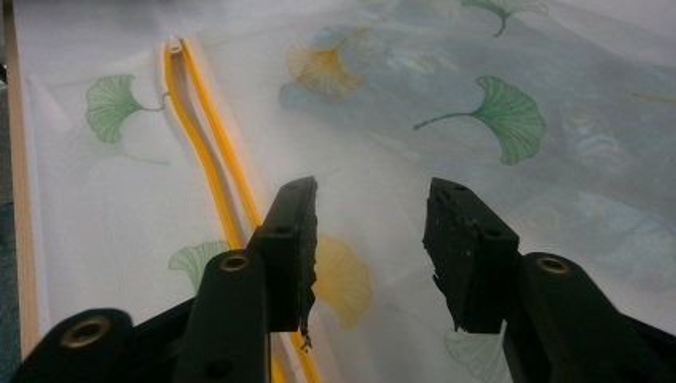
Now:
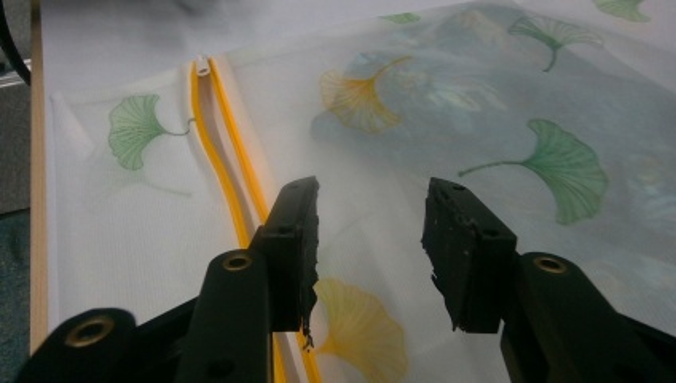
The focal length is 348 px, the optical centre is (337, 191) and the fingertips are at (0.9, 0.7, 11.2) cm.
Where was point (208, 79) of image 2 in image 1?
[181, 58]
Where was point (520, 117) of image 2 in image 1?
[470, 75]
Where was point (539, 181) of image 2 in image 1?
[486, 128]
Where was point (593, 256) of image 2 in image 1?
[535, 192]
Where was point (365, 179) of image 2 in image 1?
[332, 139]
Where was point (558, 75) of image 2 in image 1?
[506, 40]
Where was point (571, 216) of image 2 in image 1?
[514, 157]
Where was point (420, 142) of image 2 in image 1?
[380, 103]
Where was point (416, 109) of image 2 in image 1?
[376, 74]
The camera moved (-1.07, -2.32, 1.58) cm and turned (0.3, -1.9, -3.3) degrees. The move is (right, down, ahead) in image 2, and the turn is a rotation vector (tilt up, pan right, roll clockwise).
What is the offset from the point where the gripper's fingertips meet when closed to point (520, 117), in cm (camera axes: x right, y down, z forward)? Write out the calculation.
In image 1: (470, 75)
Lens distortion: small
Corrected for the turn = (470, 75) rotated by (-0.3, 1.9, 3.3) degrees = (490, 84)
Parallax in y = 84 - 117 = -33 px
Pixels from centre = 84 - 191 = -107 px
Depth = (focal length × move down - pixels from centre × move ahead) / parallax = (348 × (-2.32) - (-107) × 1.58) / (-33) = (-807.36 - (-169.06)) / (-33) = -638.3 / (-33) = 19.3 cm
Right of the camera = (x - centre x) × depth / focal length = (520 - 337) × 19.3 / 348 = 10.1 cm
Down from the camera = (y - centre y) × depth / focal length = (117 - 191) × 19.3 / 348 = -4.1 cm
From the fingertips = (right, down, depth) - fingertips = (10.1, -4.1, 19.3) - (0.9, 0.7, 11.2) = (9.2, -4.8, 8.1) cm
Between the fingers? no
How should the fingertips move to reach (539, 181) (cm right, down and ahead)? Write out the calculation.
In image 1: (486, 128)
Lens distortion: small
Corrected for the turn = (486, 128) rotated by (-0.3, 1.9, 3.3) degrees = (503, 138)
Parallax in y = 138 - 181 = -43 px
Pixels from centre = 138 - 191 = -53 px
Depth = (focal length × move down - pixels from centre × move ahead) / parallax = (348 × (-2.32) - (-53) × 1.58) / (-43) = (-807.36 - (-83.74)) / (-43) = -723.62 / (-43) = 16.8 cm
Right of the camera = (x - centre x) × depth / focal length = (539 - 337) × 16.8 / 348 = 9.8 cm
Down from the camera = (y - centre y) × depth / focal length = (181 - 191) × 16.8 / 348 = -0.5 cm
From the fingertips = (right, down, depth) - fingertips = (9.8, -0.5, 16.8) - (0.9, 0.7, 11.2) = (8.9, -1.2, 5.6) cm
Between the fingers? no
